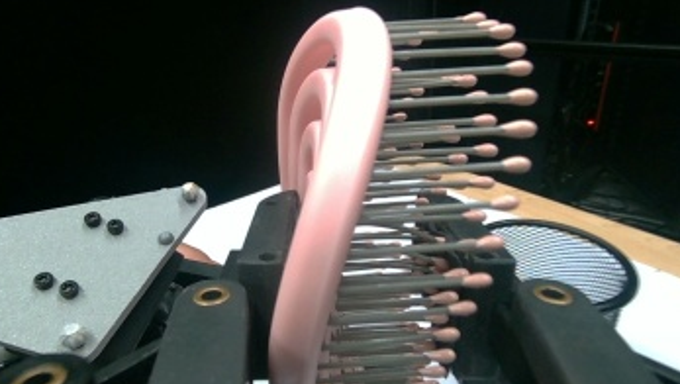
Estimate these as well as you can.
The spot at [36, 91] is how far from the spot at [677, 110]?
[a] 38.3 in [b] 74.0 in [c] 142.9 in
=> [b]
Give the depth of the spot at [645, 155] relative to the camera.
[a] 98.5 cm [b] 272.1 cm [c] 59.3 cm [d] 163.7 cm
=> [d]
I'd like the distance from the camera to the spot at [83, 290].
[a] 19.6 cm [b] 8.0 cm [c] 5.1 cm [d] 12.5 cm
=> [d]
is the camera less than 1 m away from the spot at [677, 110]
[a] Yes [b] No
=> [b]
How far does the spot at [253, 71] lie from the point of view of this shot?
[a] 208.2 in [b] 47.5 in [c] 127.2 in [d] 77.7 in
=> [b]
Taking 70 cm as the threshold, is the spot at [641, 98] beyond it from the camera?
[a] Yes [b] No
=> [a]
